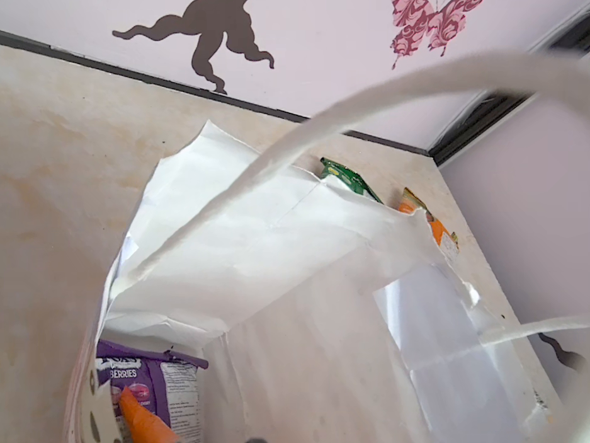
Input: Is the spot at [509, 279] further back in the scene than the spot at [153, 360]? (yes/no)
Output: yes
Input: distance camera the spot at [23, 4]
Use a full sentence.
Output: Seen from the camera, the spot at [23, 4] lies at a depth of 457 mm.
Input: How far does the camera sit from the spot at [504, 127]? Use a full sentence.
Output: The z-distance from the camera to the spot at [504, 127] is 968 mm.
Input: For this image, determine the depth of the spot at [532, 134]. Use a full sentence.
Output: From the viewpoint of this photo, the spot at [532, 134] is 929 mm away.
Input: Quick one: depth of the spot at [374, 141]? Tell me briefly.
Output: The camera depth at the spot at [374, 141] is 894 mm.
